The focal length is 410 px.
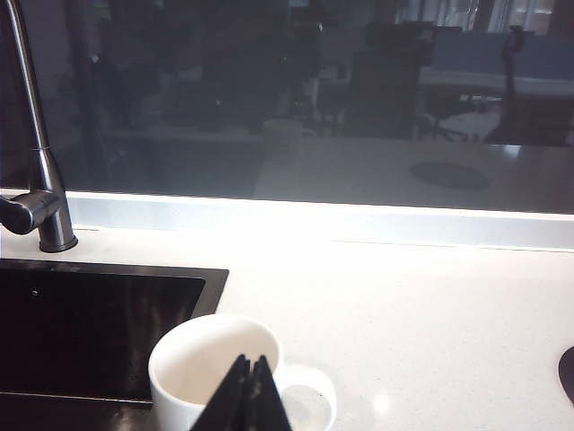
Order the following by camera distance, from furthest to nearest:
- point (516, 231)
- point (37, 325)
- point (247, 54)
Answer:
point (516, 231)
point (247, 54)
point (37, 325)

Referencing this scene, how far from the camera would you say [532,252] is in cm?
62.4

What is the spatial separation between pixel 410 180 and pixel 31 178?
521 millimetres

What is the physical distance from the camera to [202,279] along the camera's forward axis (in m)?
0.51

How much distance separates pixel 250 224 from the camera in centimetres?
61.7

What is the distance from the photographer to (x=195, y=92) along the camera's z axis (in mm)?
561

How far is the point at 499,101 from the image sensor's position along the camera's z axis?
1.826 ft

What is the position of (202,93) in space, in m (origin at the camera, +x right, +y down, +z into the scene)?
(-0.124, -0.165, 0.562)

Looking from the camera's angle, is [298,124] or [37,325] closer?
[37,325]

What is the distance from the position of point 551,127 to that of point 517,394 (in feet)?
1.25

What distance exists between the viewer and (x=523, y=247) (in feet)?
2.04

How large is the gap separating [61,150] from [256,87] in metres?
0.30

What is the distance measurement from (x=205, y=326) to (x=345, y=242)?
35.9 cm

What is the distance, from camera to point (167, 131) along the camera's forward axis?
584 millimetres

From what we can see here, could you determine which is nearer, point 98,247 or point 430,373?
point 430,373

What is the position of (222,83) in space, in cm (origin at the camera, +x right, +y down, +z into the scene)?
(-9.4, -17.8, 55.5)

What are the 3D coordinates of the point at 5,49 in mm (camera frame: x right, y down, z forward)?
(-381, -219, 541)

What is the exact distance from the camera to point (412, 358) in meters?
0.40

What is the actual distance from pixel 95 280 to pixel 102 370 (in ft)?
0.51

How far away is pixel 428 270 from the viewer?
1.835 feet

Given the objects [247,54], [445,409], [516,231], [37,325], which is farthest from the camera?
[516,231]

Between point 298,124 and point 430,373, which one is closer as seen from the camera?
point 430,373

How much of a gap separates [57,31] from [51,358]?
1.338ft
